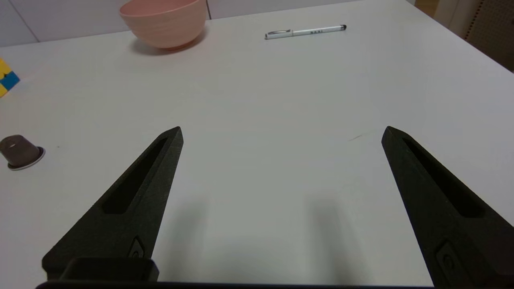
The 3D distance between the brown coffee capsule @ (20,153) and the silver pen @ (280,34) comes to 412mm.
